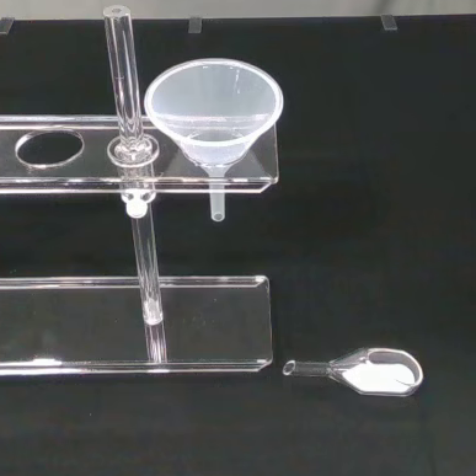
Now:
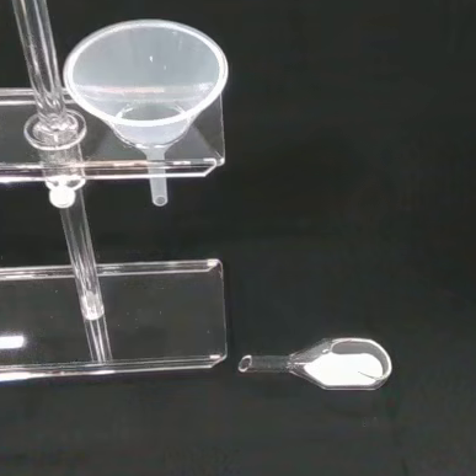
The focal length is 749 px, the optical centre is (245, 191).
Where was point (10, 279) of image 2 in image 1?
[80, 287]
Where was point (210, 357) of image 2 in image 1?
[258, 361]
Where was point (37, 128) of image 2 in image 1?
[118, 148]
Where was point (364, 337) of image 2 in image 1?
[397, 348]
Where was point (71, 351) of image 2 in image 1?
[132, 351]
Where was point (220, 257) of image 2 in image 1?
[267, 274]
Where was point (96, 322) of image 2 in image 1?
[155, 327]
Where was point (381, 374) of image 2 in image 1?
[413, 382]
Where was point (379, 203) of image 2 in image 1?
[414, 231]
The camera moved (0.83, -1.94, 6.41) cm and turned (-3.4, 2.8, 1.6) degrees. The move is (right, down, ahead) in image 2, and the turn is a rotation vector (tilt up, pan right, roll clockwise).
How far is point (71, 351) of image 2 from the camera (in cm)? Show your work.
Match in image 1: (132, 351)
Lens distortion: small
Without the rotation = (132, 351) rotated by (3.4, -2.8, -1.6) degrees = (100, 310)
Shift in y = 310 − 351 = -41 px
Pixels from centre = 310 − 191 = 119 px
Depth = (focal length × move down − pixels from centre × move ahead) / shift = (749 × (-1.94) − 119 × 6.41) / (-41) = (-1453.06 − 762.79) / (-41) = -2215.85 / (-41) = 54.0 cm
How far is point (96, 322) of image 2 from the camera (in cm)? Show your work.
Match in image 1: (155, 327)
Lens distortion: small
Without the rotation = (155, 327) rotated by (3.4, -2.8, -1.6) degrees = (122, 285)
Shift in y = 285 − 322 = -37 px
Pixels from centre = 285 − 191 = 94 px
Depth = (focal length × move down − pixels from centre × move ahead) / shift = (749 × (-1.94) − 94 × 6.41) / (-37) = (-1453.06 − 602.54) / (-37) = -2055.6 / (-37) = 55.6 cm
